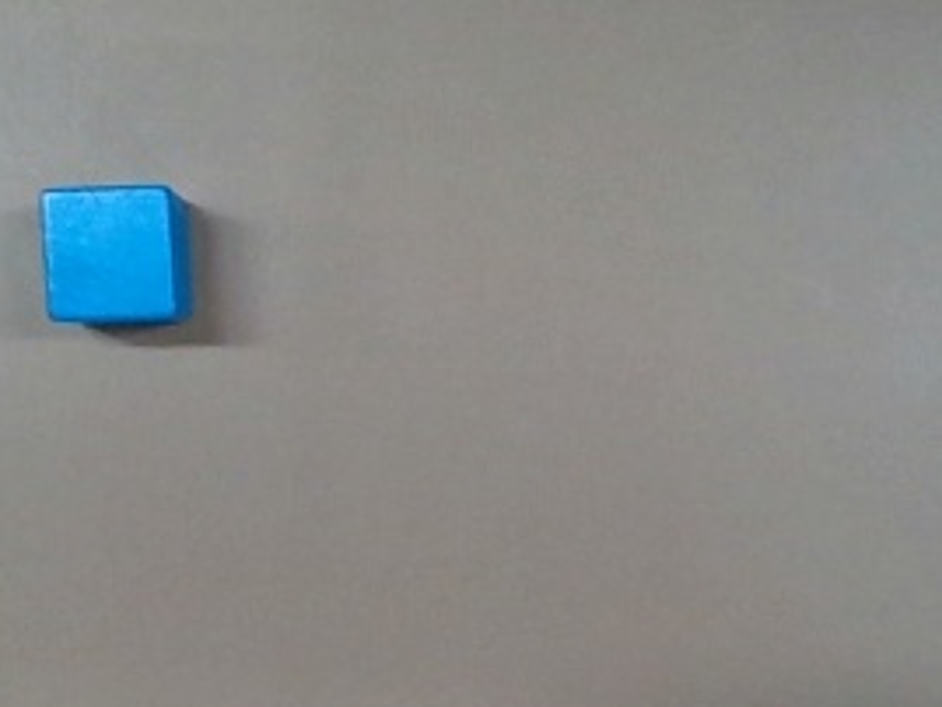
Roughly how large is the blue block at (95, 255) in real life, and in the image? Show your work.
Real size ≈ 5.4 cm
Opposite edges: (43, 255), (187, 255)
Apparent size = 187 − 43 = 144 px
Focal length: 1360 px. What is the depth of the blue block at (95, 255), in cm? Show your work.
Distance from the camera = focal length × real size / apparent size = 1360 × 5.4 / 144 = 51.0 cm
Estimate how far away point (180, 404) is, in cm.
56.3
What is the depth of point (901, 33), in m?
0.54
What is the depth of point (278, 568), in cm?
57.2
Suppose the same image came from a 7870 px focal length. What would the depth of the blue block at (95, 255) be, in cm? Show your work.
Distance from the camera = focal length × real size / apparent size = 7870 × 5.4 / 144 = 295.1 cm
